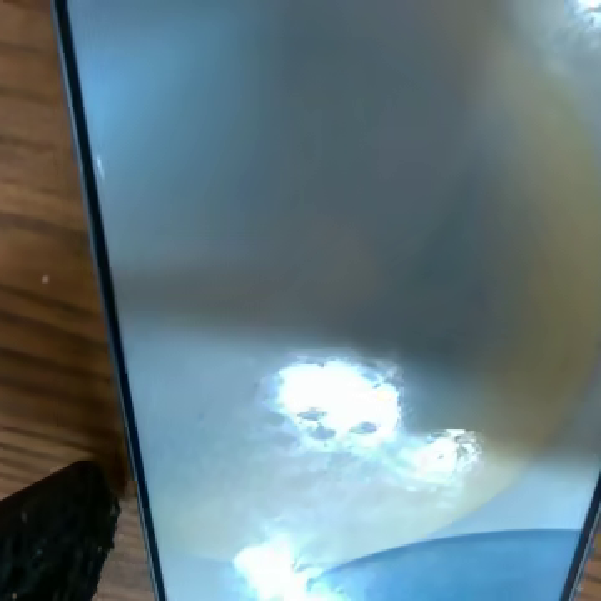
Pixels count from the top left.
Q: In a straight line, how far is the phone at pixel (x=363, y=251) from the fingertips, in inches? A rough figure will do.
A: 2 in
